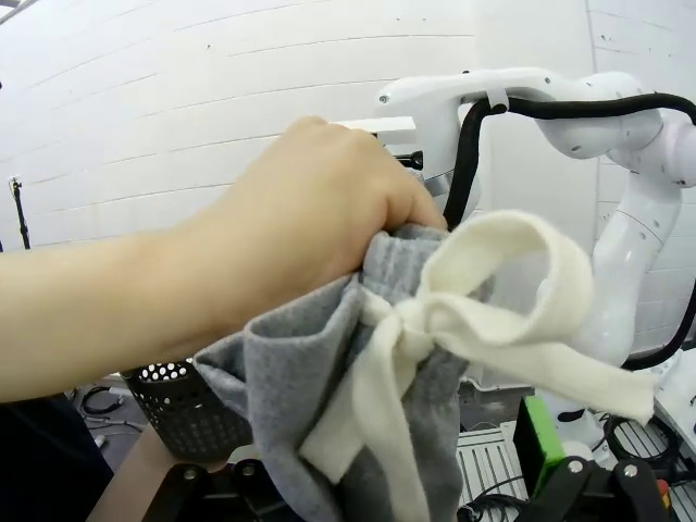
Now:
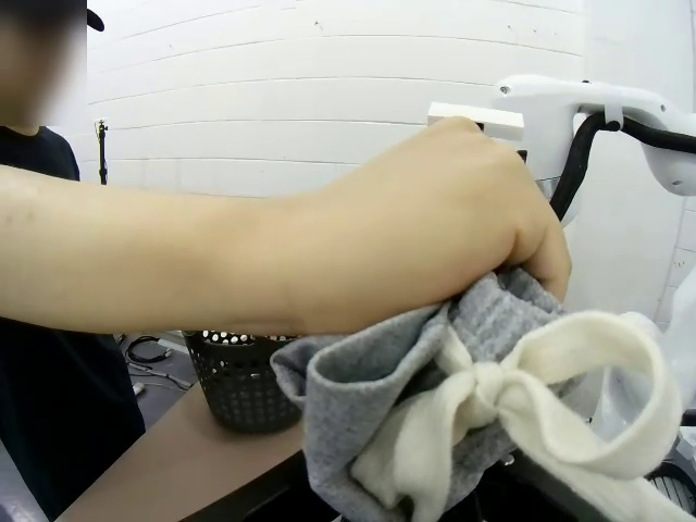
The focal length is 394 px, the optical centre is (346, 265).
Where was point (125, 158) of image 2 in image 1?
[43, 211]
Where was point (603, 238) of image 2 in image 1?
[520, 207]
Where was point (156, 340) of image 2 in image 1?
[106, 390]
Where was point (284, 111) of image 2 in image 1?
[189, 139]
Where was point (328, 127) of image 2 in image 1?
[234, 148]
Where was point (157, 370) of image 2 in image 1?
[114, 419]
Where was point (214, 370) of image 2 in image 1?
[161, 408]
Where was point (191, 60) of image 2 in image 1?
[93, 102]
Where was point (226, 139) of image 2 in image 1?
[137, 176]
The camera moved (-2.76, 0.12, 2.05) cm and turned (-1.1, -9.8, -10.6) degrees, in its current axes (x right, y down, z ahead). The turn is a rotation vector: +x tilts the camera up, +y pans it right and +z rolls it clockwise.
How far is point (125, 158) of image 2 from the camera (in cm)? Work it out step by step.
In image 1: (43, 211)
Lens distortion: too large to triangulate
Depth: about 207.9 cm
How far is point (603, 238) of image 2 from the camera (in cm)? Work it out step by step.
In image 1: (520, 207)
Lens distortion: too large to triangulate
Depth: about 147.8 cm
